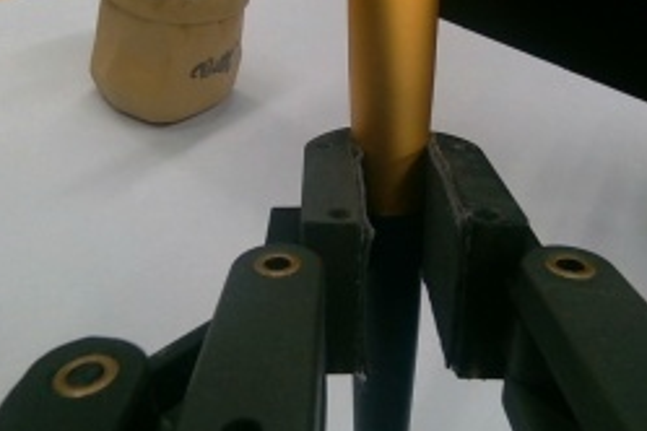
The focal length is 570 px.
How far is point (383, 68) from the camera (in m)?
0.083
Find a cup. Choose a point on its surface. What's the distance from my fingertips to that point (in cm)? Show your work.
Where the fingertips would meet: at (383, 184), depth ≈ 11.2 cm
Cup: at (170, 40), depth ≈ 28.4 cm
Ahead = object depth - fingertip depth = 28.4 - 11.2 = 17.2 cm
Right of the fingertips ≈ -9.2 cm
Down from the fingertips ≈ -7.0 cm
Distance = sqrt(ahead^2 + right^2 + down^2) = sqrt(17.2^2 + (-9.2)^2 + (-7.0)^2) = 20.7 cm
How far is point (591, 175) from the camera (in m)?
0.368
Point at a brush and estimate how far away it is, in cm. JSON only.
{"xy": [393, 84], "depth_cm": 8.4}
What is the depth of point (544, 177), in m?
0.357
